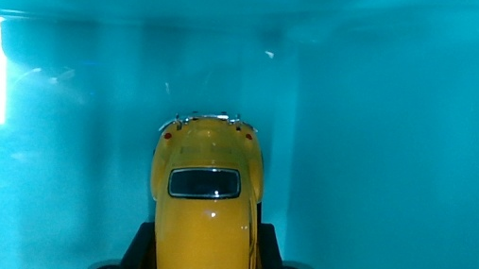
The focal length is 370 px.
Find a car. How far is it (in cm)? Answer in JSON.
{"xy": [206, 167], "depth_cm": 13.5}
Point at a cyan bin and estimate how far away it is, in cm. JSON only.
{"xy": [82, 24], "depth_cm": 15.2}
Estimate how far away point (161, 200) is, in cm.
13.5
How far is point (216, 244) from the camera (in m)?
0.128
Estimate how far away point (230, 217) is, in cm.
13.0
